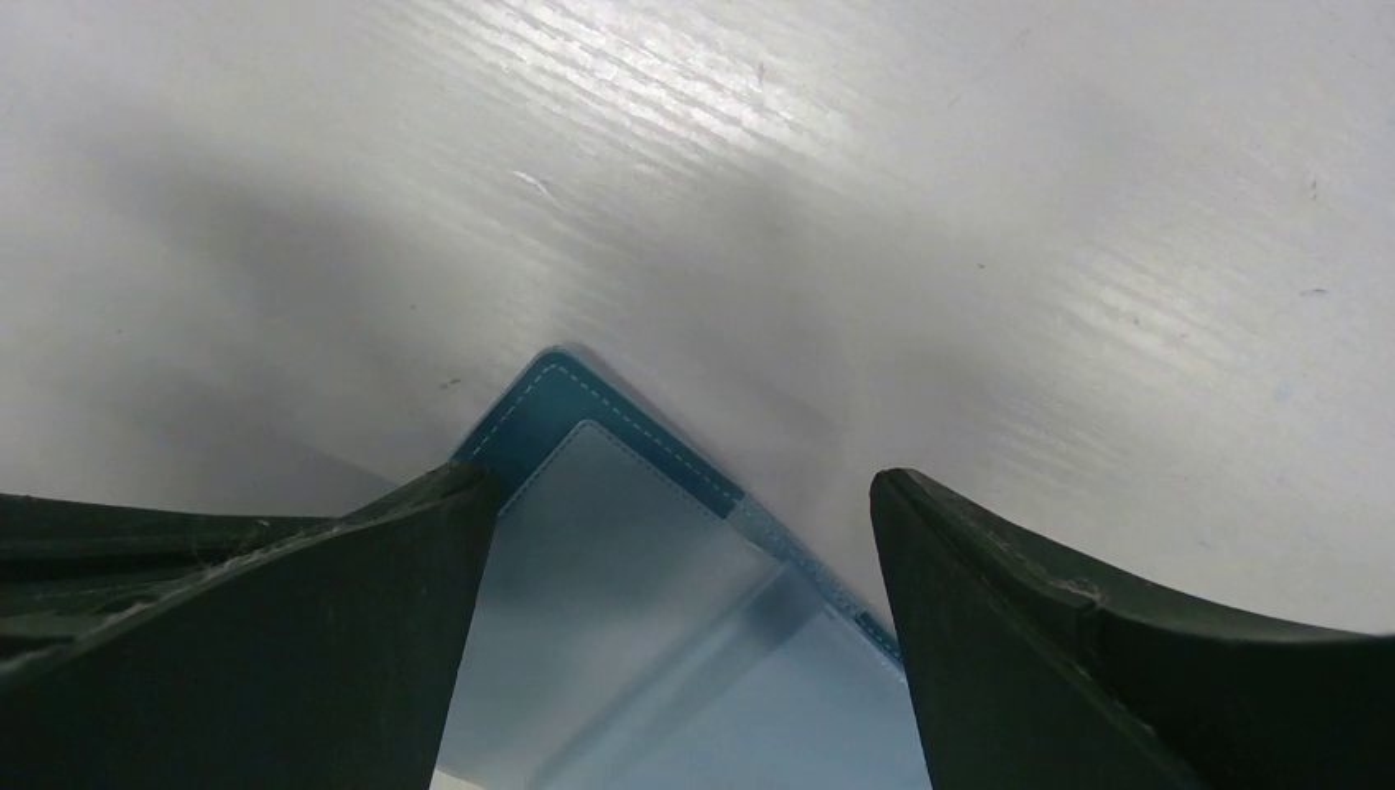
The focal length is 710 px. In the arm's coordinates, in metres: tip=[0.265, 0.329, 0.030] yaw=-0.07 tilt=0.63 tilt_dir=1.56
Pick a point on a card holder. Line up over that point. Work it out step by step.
Card holder: at (680, 662)
Spot straight below the gripper: (684, 449)
Offset right in the picture ≈ -0.001 m
Offset up in the picture ≈ -0.058 m
Picture right, in the arm's axes = (cos(yaw), sin(yaw)) = (cos(-0.07), sin(-0.07)) = (0.998, -0.070)
Picture up, in the arm's axes = (-sin(yaw), cos(yaw)) = (0.070, 0.998)
Move = offset right · picture right + offset up · picture up = -0.001 · (0.998, -0.070) + (-0.058) · (0.070, 0.998) = (-0.005, -0.058) m
Target = tip + move = (0.265, 0.329) + (-0.005, -0.058) = (0.260, 0.271) m
Length of the move = √((-0.005)² + (-0.058)²) = 0.058 m
Lined up before moving (within 0.02 m)? 0.058 ≥ 0.02, so no
